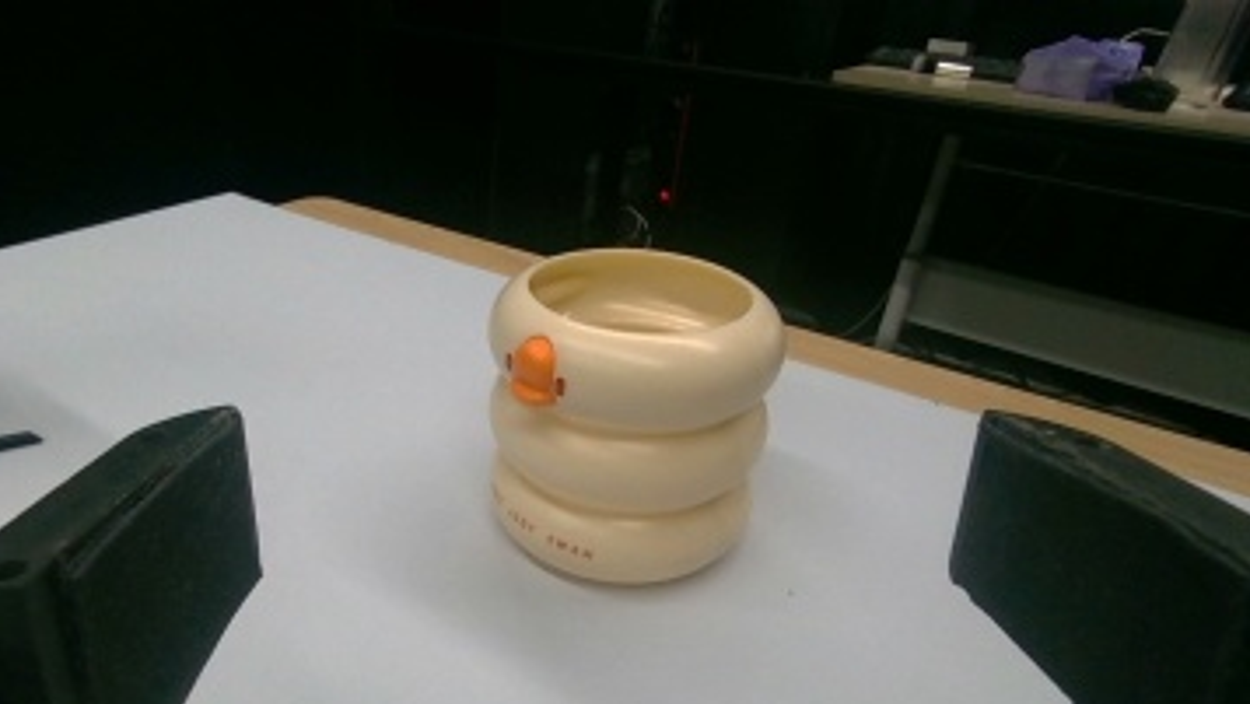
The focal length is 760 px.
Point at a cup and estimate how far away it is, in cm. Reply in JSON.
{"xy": [639, 337], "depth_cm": 23.2}
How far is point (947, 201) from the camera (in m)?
1.53
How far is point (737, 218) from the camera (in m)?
1.76
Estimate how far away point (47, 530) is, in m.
0.06
